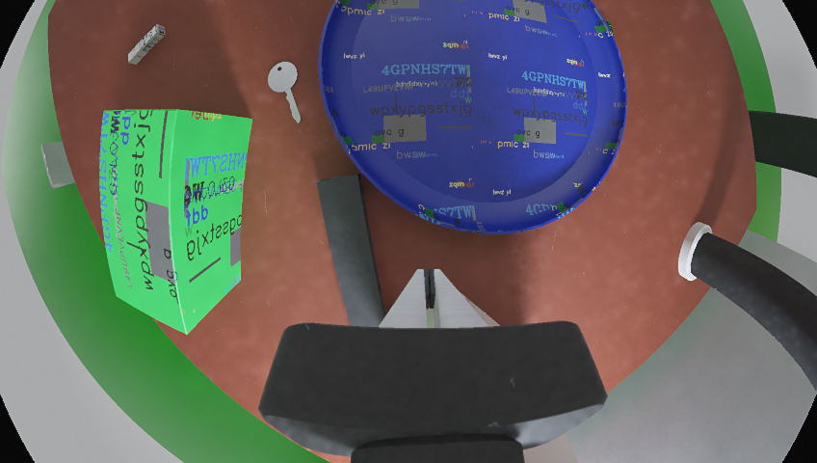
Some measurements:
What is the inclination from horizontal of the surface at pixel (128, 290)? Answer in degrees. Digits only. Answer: 0
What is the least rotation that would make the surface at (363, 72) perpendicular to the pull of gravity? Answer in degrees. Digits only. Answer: 0
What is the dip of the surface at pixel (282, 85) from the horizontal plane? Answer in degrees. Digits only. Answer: 1
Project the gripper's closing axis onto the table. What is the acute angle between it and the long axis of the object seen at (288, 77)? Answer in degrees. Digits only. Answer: 53
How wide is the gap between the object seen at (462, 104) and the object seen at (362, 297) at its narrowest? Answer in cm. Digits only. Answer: 0.8
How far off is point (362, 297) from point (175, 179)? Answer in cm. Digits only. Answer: 17.2
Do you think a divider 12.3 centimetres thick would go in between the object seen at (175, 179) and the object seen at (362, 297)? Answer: no
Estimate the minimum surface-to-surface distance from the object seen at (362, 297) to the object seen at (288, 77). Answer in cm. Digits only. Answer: 5.2
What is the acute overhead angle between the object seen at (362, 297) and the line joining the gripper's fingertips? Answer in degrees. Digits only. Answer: 82
